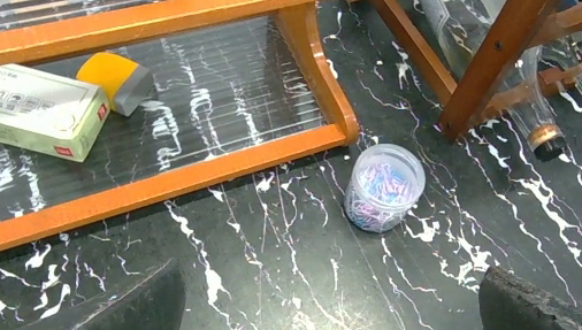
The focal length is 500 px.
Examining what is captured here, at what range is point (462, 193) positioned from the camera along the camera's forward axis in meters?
0.460

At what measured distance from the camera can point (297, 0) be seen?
0.348m

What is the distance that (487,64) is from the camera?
1.329ft

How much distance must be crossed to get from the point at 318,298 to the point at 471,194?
180mm

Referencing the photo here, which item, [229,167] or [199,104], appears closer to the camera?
[229,167]

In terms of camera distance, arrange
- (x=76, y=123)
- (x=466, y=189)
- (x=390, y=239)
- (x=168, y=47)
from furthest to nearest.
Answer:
(x=168, y=47)
(x=466, y=189)
(x=390, y=239)
(x=76, y=123)

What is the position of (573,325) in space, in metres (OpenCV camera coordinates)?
(0.054, 0.030, 0.087)

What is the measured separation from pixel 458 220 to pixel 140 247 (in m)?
0.278

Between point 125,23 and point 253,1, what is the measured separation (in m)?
0.080

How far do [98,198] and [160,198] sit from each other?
0.154 feet

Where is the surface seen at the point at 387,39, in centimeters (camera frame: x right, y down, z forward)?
(10.6, -13.6, 55.0)

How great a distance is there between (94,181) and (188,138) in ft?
0.284

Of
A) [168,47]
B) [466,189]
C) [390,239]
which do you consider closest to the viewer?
[390,239]

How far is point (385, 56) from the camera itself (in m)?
0.537

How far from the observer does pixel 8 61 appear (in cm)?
30.3

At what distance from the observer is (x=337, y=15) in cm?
56.1

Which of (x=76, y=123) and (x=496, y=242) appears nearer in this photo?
(x=76, y=123)

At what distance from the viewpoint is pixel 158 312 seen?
0.426 ft

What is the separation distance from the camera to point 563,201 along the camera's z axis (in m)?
0.464

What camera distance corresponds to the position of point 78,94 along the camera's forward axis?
415mm

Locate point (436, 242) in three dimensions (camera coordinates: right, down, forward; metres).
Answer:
(0.131, 0.069, 0.432)

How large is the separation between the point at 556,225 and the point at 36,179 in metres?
0.466

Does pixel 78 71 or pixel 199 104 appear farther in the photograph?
pixel 199 104
